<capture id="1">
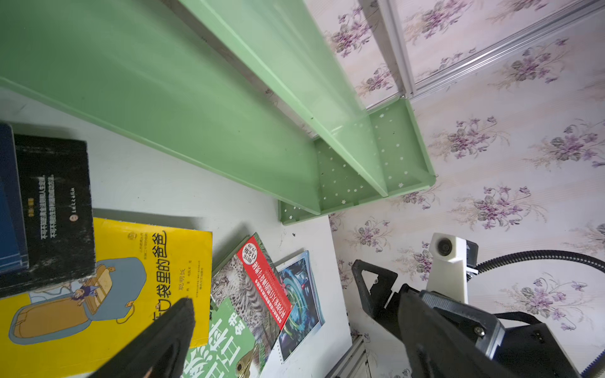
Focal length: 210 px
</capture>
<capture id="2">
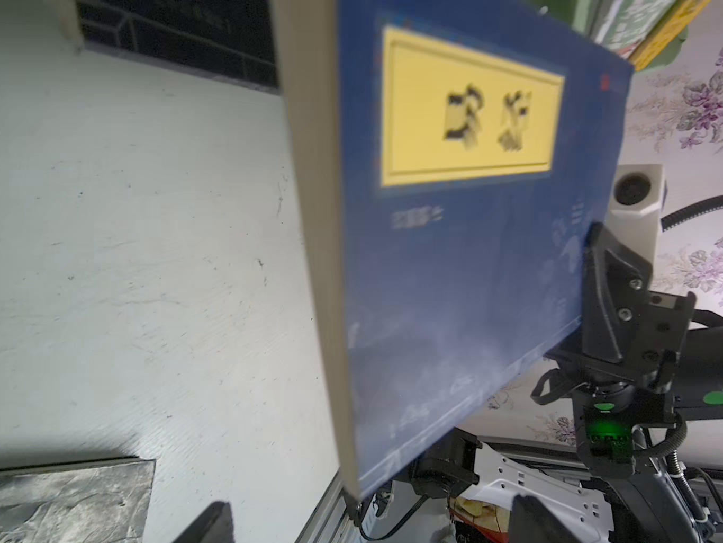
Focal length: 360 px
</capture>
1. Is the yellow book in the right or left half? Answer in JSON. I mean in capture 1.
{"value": "left"}
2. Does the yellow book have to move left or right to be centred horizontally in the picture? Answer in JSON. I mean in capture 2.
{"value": "left"}
